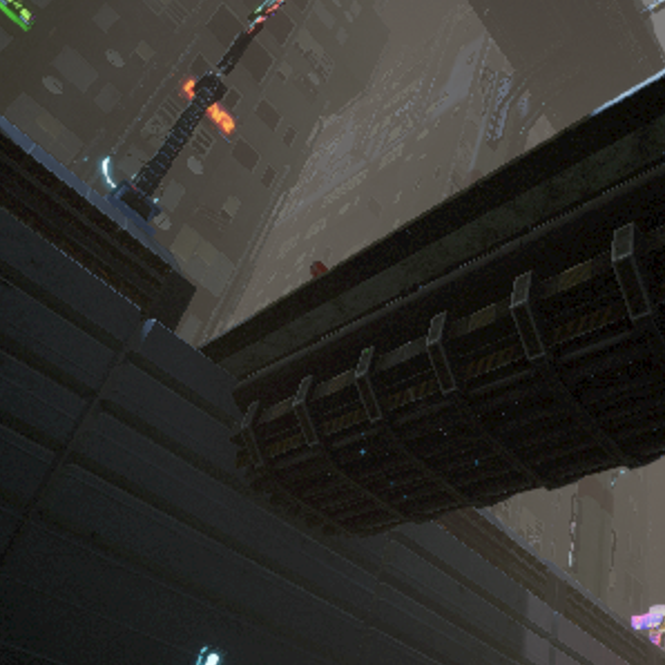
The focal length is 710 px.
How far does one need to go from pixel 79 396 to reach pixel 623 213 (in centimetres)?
796

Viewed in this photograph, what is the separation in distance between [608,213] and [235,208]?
79.9 feet

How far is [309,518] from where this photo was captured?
12.6m

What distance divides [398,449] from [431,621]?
19.0 ft

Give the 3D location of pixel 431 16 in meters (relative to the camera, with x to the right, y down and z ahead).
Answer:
(8.06, -23.27, 58.60)

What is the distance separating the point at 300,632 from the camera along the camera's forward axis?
11.7m

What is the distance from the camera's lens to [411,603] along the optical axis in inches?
536

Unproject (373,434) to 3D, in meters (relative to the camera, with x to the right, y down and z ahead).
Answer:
(0.61, 1.47, 10.23)

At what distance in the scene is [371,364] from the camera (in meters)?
10.0

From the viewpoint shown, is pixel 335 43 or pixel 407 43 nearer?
pixel 335 43

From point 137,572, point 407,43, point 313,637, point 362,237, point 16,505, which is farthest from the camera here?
point 407,43

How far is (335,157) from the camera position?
5731 centimetres

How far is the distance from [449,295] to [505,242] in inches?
39.8

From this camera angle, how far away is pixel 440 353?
9.03 metres

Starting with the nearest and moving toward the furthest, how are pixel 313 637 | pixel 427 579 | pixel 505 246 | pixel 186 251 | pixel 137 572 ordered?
pixel 505 246, pixel 137 572, pixel 313 637, pixel 427 579, pixel 186 251

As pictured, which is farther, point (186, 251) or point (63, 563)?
point (186, 251)

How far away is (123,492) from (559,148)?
7.58 metres

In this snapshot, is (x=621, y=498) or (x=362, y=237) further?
(x=362, y=237)

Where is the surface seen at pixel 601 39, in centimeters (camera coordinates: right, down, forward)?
(1209, -1286, 3278)

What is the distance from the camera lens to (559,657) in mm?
16151

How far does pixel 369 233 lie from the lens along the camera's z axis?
154ft

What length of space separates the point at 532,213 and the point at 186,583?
7315 millimetres

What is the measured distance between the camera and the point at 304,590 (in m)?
12.2
